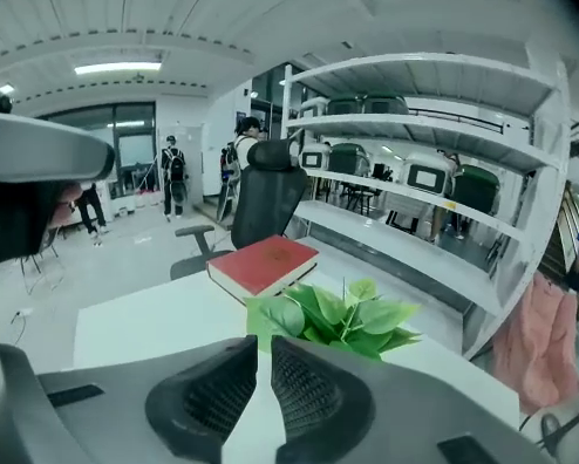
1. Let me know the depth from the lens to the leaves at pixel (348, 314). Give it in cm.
Approx. 17.5 centimetres
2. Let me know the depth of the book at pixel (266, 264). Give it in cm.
Approx. 42.0 centimetres
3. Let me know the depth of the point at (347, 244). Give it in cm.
Approx. 207.5 centimetres
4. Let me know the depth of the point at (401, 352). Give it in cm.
Approx. 27.9 centimetres
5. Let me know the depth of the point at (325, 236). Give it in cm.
Approx. 227.9 centimetres
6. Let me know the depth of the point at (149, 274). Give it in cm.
Approx. 140.9 centimetres
